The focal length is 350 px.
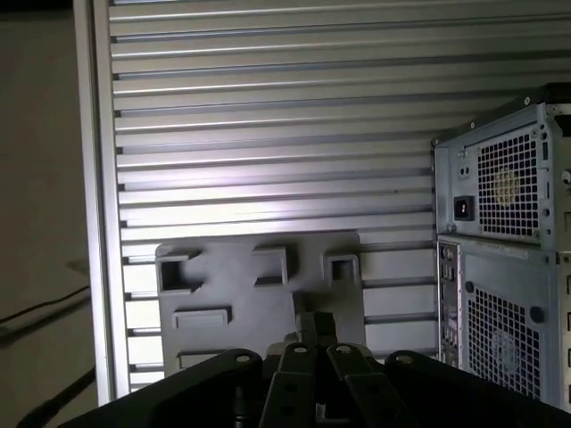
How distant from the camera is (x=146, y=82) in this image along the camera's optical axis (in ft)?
1.237

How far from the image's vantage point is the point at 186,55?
14.79 inches

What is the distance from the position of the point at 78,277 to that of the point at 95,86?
3.294 ft

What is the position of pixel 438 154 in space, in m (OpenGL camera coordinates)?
(0.159, 0.066, -0.367)

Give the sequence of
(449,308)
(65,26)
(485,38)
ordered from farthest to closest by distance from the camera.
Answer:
(65,26) > (485,38) > (449,308)

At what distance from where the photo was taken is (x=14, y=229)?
46.75 inches

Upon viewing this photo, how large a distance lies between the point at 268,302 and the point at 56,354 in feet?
3.873

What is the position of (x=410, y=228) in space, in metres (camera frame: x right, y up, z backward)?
(0.134, -0.012, -0.379)

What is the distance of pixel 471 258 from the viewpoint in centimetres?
30.4

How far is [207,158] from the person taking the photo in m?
0.379

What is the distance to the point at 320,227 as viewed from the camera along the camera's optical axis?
0.379m

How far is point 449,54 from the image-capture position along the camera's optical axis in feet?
1.222

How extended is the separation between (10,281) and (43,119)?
56.4cm

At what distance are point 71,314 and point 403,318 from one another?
1.194 meters

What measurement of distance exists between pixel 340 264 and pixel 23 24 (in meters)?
1.410

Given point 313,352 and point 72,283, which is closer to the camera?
point 313,352

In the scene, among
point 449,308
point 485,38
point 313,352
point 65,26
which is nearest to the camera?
point 313,352

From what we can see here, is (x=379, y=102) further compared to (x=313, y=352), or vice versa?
(x=379, y=102)

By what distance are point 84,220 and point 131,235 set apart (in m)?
0.946

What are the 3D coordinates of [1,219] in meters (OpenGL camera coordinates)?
(-0.970, -0.007, -1.188)

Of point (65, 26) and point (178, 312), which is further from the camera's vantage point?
point (65, 26)

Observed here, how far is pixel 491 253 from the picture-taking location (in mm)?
274

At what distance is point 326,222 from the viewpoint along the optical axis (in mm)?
379
